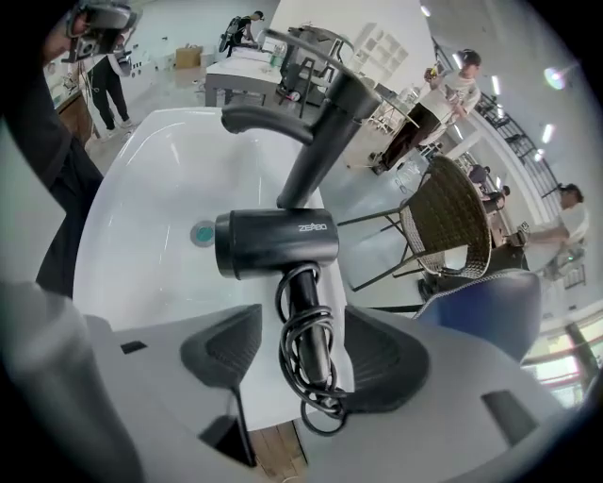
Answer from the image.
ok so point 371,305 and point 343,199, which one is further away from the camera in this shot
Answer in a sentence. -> Point 343,199 is the more distant one.
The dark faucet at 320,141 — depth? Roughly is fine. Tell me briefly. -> Close to 114 millimetres.
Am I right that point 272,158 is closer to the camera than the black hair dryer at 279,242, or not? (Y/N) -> N
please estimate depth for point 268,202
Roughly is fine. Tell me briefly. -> Close to 222 millimetres.
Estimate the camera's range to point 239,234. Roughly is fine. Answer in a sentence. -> That's 114 millimetres.
